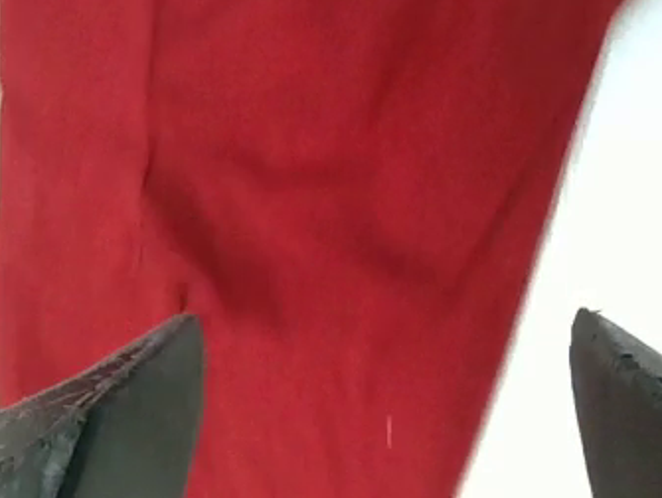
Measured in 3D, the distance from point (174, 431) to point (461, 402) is 0.15 m.
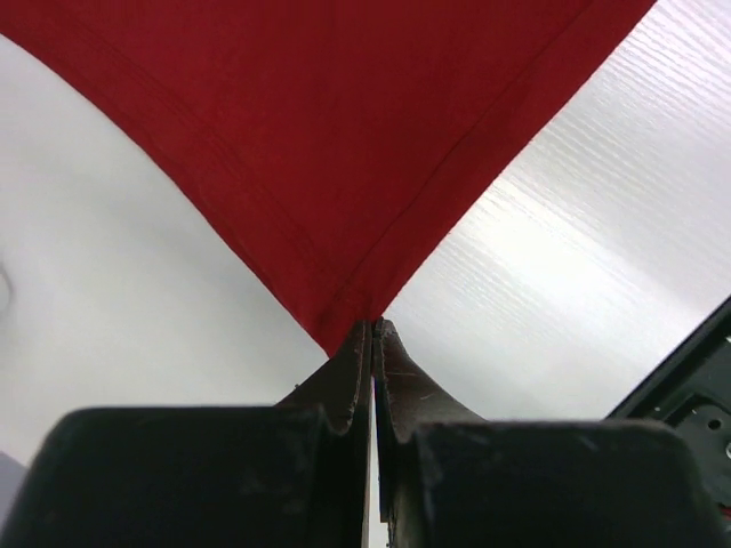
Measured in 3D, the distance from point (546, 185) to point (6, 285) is 0.36 m.
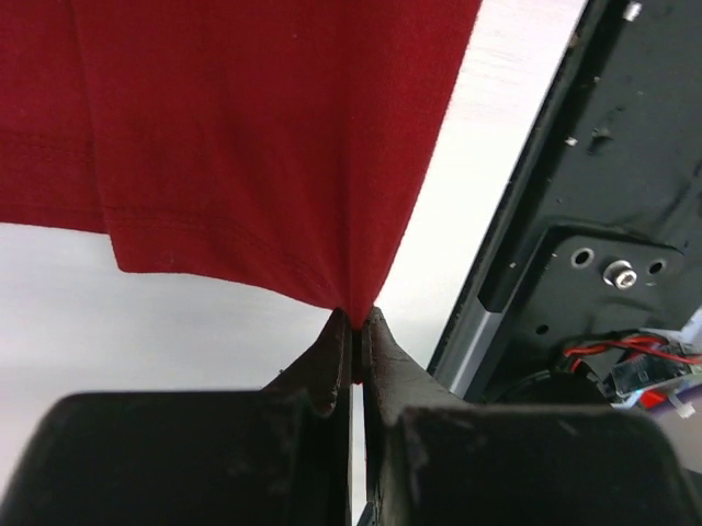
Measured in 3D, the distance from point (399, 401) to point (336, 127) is 0.10 m.
